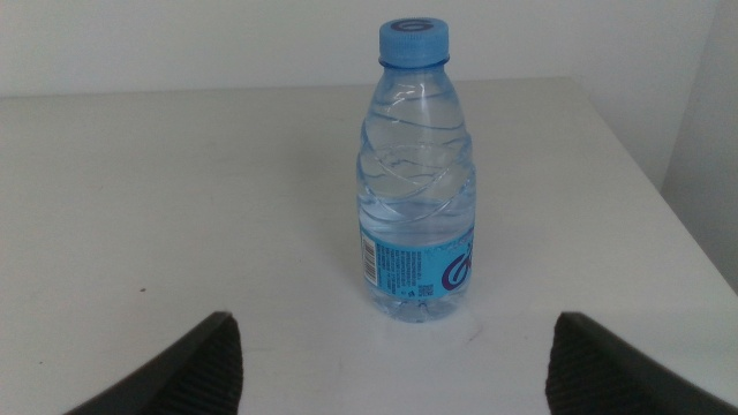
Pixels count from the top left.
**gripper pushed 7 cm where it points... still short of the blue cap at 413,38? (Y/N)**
Y

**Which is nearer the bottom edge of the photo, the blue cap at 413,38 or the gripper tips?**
the gripper tips

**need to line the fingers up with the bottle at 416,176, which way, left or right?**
right

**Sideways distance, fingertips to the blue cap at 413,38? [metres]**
right 0.012 m

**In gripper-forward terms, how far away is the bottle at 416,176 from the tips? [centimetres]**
14.1 cm

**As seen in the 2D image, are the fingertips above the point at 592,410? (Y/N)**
Y

